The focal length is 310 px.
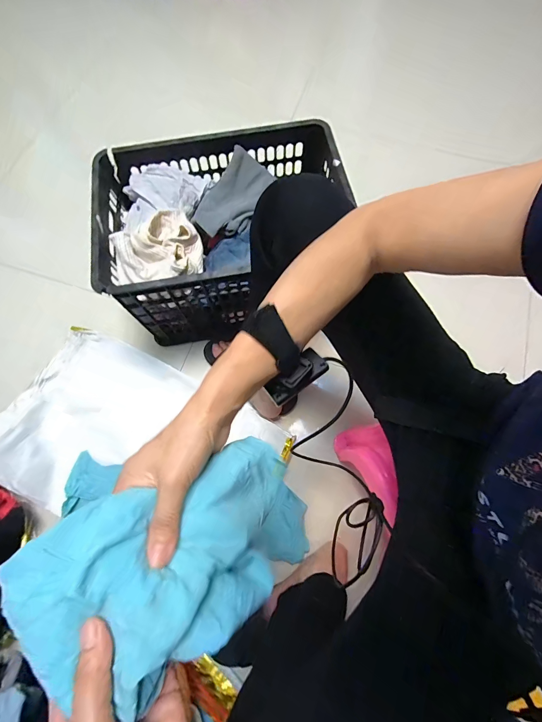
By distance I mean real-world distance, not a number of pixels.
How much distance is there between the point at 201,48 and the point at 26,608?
7.119 feet

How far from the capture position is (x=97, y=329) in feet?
2.431

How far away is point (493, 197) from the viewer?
18.8cm

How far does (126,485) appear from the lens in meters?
0.245

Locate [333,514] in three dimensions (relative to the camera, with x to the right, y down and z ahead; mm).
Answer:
(129, 317, 635)

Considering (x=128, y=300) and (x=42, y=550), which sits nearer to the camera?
(x=42, y=550)

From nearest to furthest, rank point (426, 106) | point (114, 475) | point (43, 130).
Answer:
1. point (114, 475)
2. point (426, 106)
3. point (43, 130)

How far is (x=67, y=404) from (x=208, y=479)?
608 millimetres

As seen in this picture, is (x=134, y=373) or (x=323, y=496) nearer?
(x=323, y=496)

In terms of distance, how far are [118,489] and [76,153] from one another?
258.9cm

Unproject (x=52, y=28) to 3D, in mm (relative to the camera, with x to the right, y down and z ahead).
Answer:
(-1086, -1656, 1534)

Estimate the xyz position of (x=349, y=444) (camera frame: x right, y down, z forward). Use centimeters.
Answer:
(16.1, 17.1, 63.1)

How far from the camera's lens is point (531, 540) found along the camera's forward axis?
8.03 inches

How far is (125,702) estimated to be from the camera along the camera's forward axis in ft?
0.585

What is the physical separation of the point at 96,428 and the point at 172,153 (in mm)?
627

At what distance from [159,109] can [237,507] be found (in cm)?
237.1

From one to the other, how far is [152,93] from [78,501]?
7.137 feet

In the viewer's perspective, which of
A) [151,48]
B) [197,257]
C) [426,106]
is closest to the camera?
[197,257]

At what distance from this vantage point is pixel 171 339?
29.32 inches

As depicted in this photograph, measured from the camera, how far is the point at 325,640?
564 mm

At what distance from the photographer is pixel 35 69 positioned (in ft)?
5.497

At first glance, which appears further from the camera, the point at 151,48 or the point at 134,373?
the point at 151,48

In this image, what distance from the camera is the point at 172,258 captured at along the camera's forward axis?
56.8 centimetres
